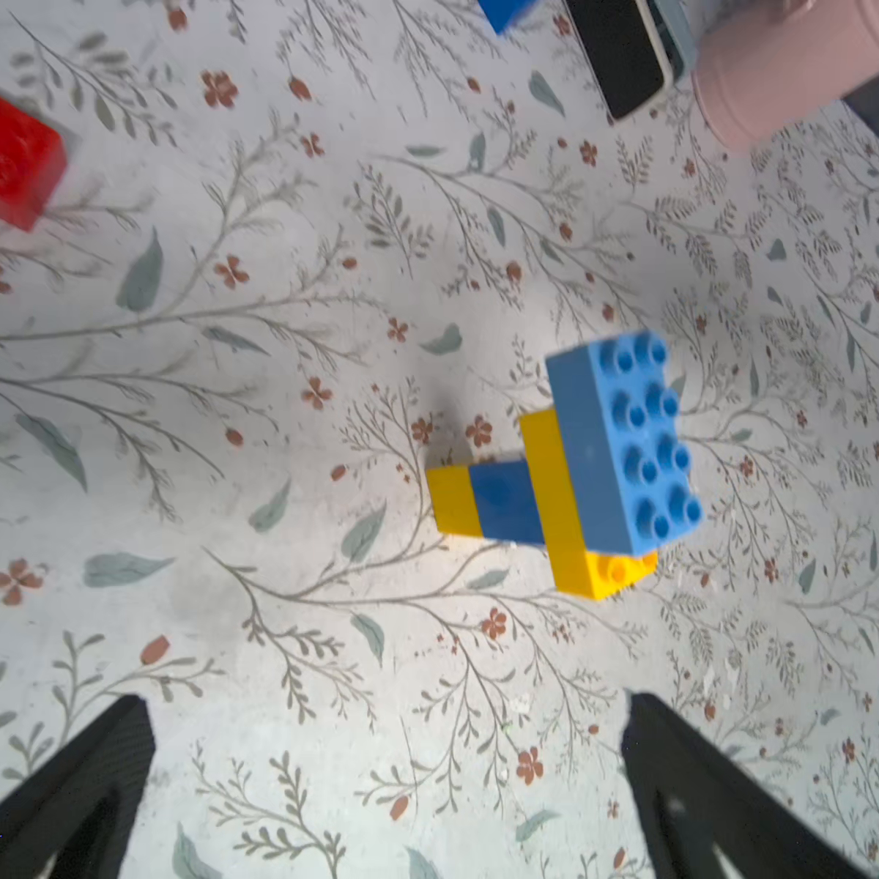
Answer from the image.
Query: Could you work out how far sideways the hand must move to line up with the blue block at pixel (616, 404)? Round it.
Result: About 7 cm right, I think.
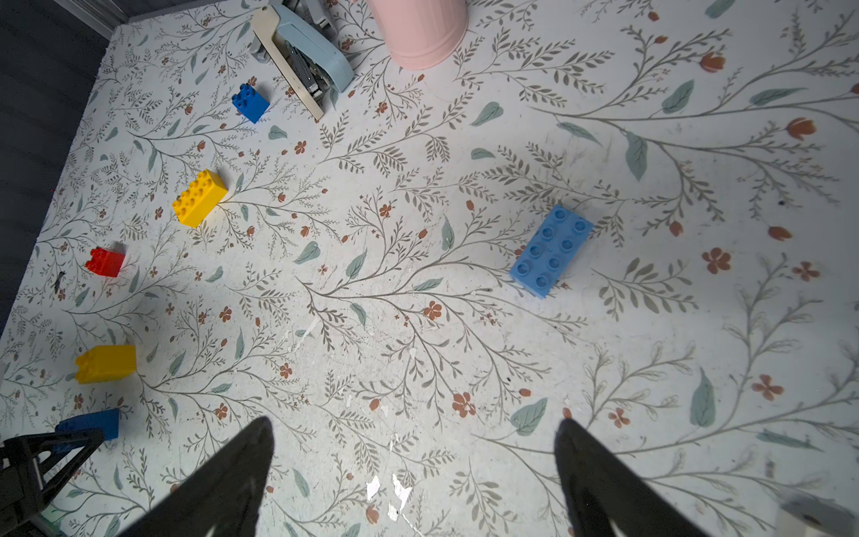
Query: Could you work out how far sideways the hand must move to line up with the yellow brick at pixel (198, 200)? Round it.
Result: About 27 cm left, I think.
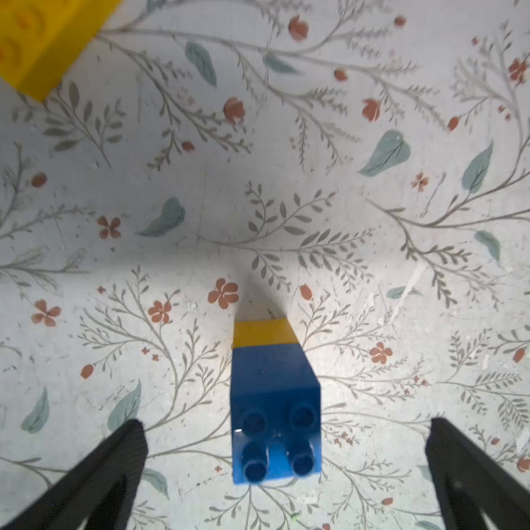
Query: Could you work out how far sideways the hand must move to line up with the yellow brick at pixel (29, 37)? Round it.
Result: About 11 cm left, I think.
